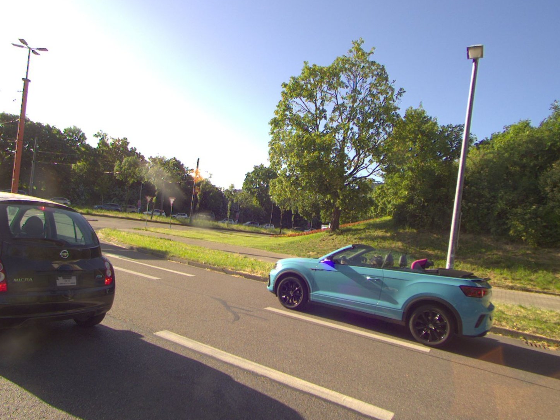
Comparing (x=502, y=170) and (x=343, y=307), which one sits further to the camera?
(x=502, y=170)

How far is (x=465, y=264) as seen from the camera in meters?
17.1

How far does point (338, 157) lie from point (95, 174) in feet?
208

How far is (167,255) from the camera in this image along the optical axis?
13.4 m

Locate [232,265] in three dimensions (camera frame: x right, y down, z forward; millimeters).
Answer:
(-1564, 1750, 12292)

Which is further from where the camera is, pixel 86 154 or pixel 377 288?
pixel 86 154

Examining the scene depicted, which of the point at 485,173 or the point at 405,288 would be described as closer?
the point at 405,288

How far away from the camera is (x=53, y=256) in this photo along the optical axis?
3830mm

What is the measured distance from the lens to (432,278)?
6.60m

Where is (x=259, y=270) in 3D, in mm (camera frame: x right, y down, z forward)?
(-647, 1813, 11821)

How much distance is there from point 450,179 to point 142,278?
17732mm

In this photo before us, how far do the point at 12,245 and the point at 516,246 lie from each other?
19.8 m

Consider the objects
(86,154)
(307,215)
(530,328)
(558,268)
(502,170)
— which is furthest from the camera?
(86,154)

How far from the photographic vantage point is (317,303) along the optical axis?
24.6 feet

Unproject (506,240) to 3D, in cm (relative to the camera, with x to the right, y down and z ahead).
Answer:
(1058, 139, 1891)

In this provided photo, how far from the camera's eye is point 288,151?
2174 centimetres

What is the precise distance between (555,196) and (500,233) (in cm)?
258

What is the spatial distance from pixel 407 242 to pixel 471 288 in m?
14.6

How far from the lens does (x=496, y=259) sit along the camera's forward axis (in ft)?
56.6

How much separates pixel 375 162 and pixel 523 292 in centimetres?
1355

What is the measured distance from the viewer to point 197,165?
1939 inches

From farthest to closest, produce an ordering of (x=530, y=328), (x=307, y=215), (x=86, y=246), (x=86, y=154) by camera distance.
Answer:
1. (x=86, y=154)
2. (x=307, y=215)
3. (x=530, y=328)
4. (x=86, y=246)

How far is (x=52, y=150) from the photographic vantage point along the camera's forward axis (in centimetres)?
6094
